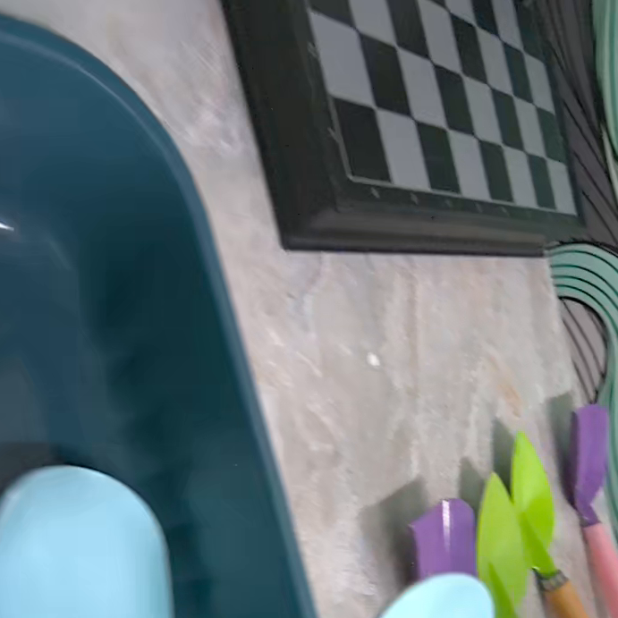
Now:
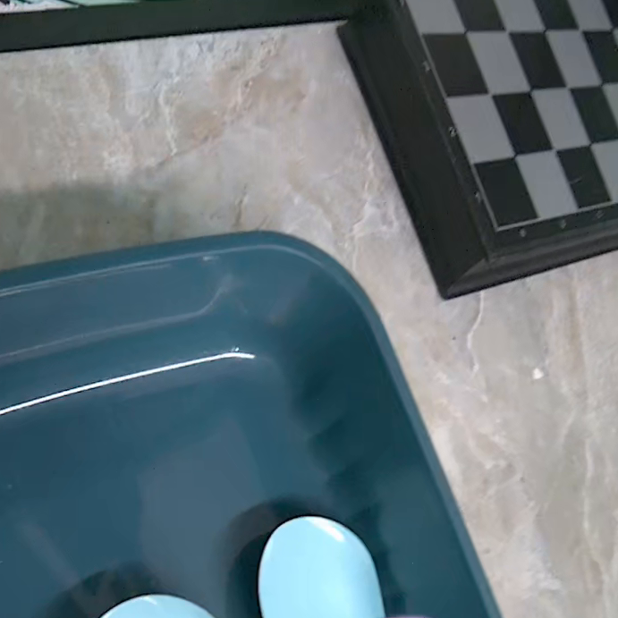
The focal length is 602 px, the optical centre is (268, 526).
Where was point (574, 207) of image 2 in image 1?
[426, 186]
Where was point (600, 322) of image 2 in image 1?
[435, 323]
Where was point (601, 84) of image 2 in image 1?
[461, 74]
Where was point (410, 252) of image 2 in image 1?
[252, 183]
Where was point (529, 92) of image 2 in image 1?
[394, 47]
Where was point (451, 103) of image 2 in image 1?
[314, 18]
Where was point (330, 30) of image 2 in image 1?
out of view
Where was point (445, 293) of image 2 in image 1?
[286, 242]
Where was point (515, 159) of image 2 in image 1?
[374, 111]
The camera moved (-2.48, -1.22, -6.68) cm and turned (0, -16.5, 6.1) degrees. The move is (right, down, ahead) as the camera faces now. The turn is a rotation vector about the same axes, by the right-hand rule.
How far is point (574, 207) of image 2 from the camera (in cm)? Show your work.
Same point in image 1: (426, 186)
Lens distortion: small, but non-square pixels can throw off triangulation
Estimated depth ~ 38.9 cm
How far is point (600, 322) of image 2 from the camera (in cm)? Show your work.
Same point in image 1: (435, 323)
Lens distortion: small, but non-square pixels can throw off triangulation
Estimated depth ~ 44.1 cm
